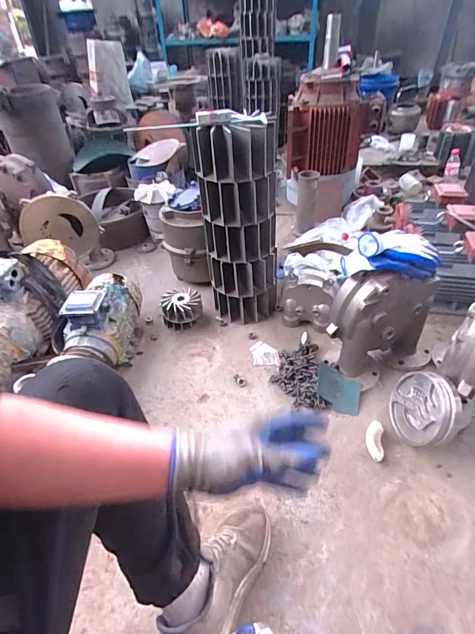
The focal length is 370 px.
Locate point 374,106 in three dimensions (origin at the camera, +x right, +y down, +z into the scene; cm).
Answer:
(61.4, -94.6, 165.4)

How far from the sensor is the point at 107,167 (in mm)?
1933

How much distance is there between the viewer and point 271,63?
7.013ft

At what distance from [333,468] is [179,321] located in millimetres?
647

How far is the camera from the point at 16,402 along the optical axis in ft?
1.24

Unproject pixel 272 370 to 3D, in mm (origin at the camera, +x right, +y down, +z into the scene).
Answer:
(106, 163, 1127)

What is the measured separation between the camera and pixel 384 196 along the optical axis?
5.996 ft

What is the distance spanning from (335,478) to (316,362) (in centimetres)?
32.9

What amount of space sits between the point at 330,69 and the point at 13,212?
5.070 ft

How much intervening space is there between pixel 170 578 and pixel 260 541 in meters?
0.21

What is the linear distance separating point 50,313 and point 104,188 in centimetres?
97.9

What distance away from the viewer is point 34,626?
418 millimetres

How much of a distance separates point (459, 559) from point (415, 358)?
0.54 metres

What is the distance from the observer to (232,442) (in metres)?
0.40

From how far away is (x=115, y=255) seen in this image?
1.64 meters

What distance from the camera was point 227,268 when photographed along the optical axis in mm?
1166

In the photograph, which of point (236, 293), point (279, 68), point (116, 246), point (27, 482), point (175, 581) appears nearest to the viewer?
point (27, 482)

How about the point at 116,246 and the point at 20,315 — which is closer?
the point at 20,315

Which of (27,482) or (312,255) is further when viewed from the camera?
(312,255)

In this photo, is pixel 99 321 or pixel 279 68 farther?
pixel 279 68

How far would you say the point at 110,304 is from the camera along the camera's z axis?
1.09m

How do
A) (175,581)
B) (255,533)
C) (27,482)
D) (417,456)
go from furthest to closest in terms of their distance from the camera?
(417,456) → (255,533) → (175,581) → (27,482)

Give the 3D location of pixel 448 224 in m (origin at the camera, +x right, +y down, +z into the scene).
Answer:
(0.777, -0.340, 1.355)
